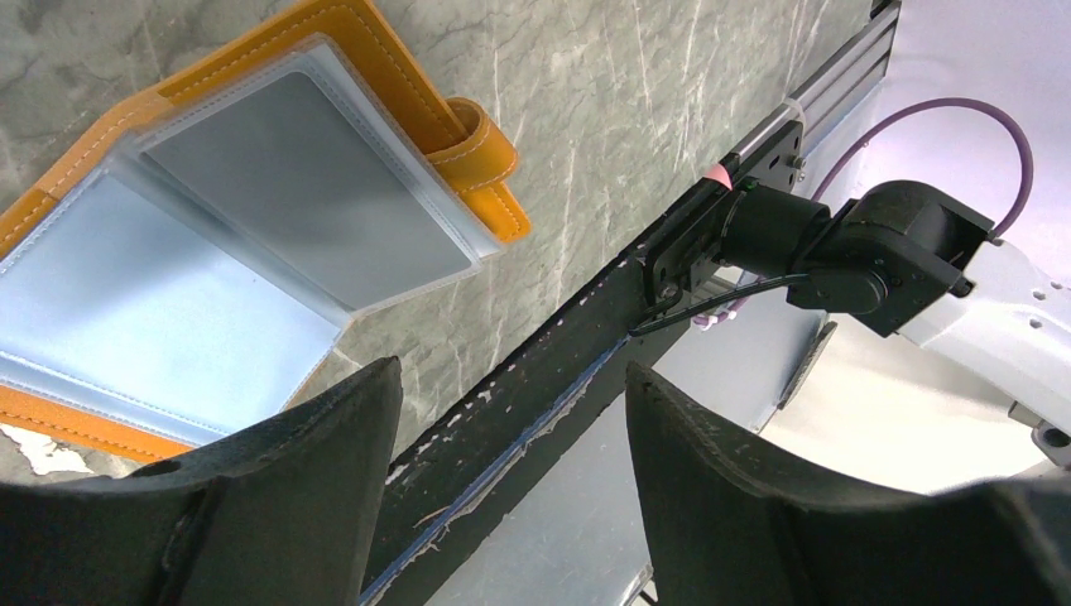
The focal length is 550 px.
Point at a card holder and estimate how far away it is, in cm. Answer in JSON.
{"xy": [262, 207], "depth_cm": 15.5}
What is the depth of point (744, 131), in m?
0.391
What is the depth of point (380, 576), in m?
0.304
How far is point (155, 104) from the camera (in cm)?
13.5
